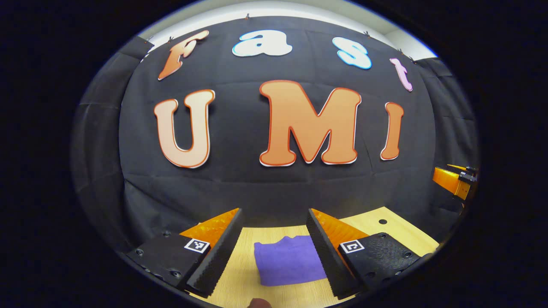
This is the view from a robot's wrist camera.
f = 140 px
### checking depth order, the spot at column 189, row 114 or the spot at column 250, row 198 nearer the camera?
The spot at column 189, row 114

### distance camera the spot at column 295, row 105
Give it in inches. Roughly is fine.
~7 inches

### Next: the spot at column 355, row 128 or the spot at column 187, row 208, which is closer to the camera?
The spot at column 355, row 128

### Need depth of the spot at column 230, row 162 from the camera. Give it in inches. Roughly is fine.
~9 inches

### camera to the spot at column 162, row 115 distance pls
Give it in inches. Roughly is fine.
~7 inches

### How far is the spot at column 187, row 208 from the spot at column 230, row 162? Give it in inches. Roughly is fine.
~7 inches

